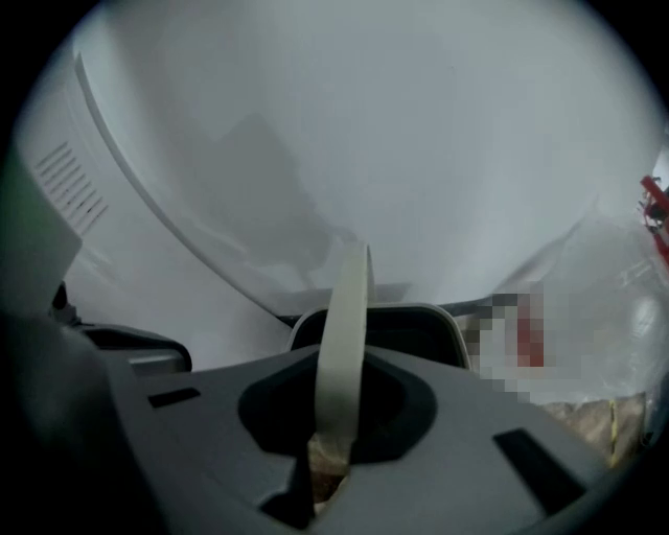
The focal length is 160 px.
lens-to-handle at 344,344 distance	8 centimeters.
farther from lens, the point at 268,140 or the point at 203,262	The point at 203,262.
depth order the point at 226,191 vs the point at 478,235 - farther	The point at 478,235.
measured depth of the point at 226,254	23 centimeters.
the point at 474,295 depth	32 centimeters.
